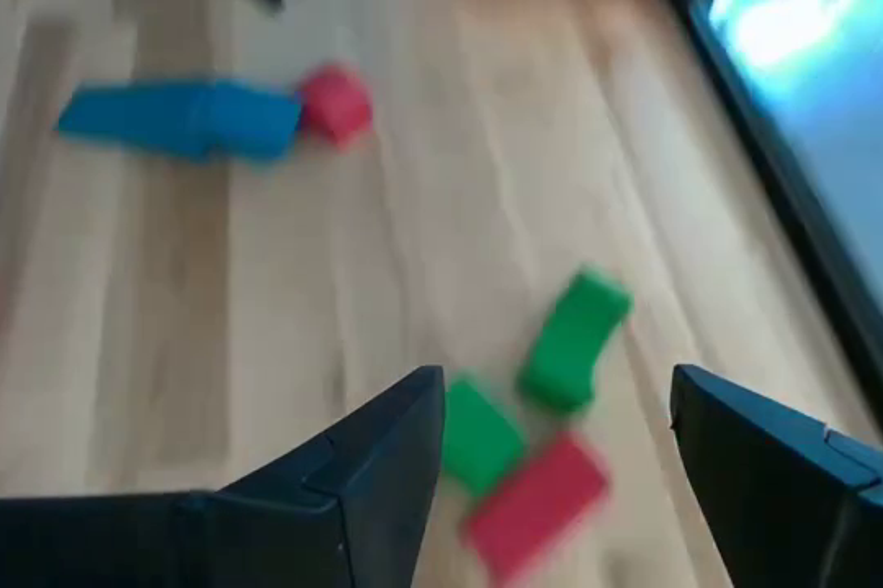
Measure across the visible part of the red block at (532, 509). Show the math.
True size ≈ 3.1 cm
Opposite edges: (502, 481), (562, 537)
Apparent size = √((562 - 502)² + (537 - 481)²) = 82 px
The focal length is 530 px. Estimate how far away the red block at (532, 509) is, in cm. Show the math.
Distance = focal length · true size / apparent size = 530 · 3.1 / 82 = 20.0 cm
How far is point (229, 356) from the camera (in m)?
0.210
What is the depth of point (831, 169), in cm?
194.2
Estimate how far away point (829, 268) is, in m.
0.322
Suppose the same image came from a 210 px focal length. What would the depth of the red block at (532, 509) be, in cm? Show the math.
Distance = focal length · true size / apparent size = 210 · 3.1 / 82 = 7.9 cm
